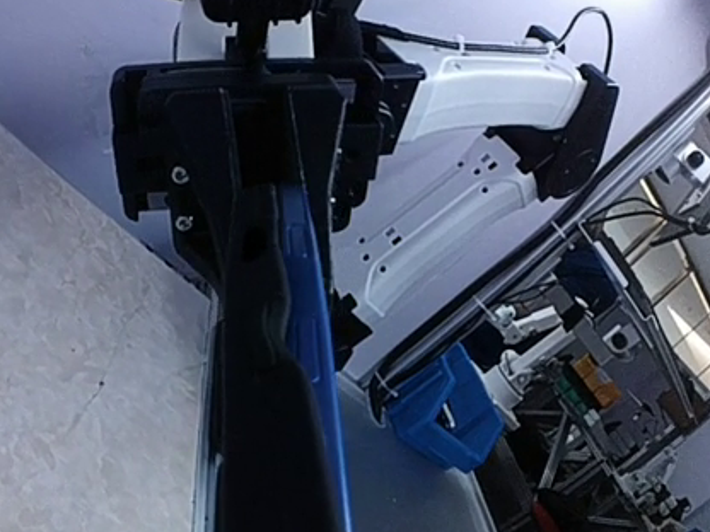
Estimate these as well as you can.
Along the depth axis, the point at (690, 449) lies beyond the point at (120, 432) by 2889 millimeters.
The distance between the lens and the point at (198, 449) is 463 millimeters.
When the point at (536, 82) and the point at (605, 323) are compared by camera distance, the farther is the point at (605, 323).
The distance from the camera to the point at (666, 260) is 4656 millimeters.
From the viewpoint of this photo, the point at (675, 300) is 4660 millimeters away.
